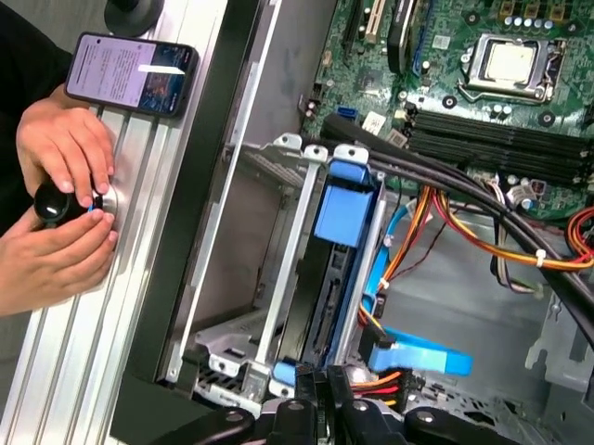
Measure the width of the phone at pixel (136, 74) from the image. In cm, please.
Close to 7.8cm.
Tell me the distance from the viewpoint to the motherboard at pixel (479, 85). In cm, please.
It's 29.9cm away.
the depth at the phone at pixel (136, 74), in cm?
It's about 40.0cm away.
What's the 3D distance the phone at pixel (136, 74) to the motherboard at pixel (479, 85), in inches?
Estimated: 13.6in.
